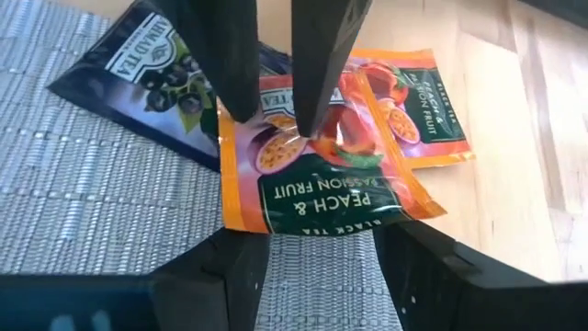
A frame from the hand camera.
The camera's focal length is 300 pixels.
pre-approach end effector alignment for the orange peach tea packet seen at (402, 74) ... Right by 45 mm / up by 46 mm.
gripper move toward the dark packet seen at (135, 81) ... Left by 70 mm / up by 46 mm / forward by 20 mm.
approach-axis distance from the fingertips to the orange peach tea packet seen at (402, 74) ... 61 mm.
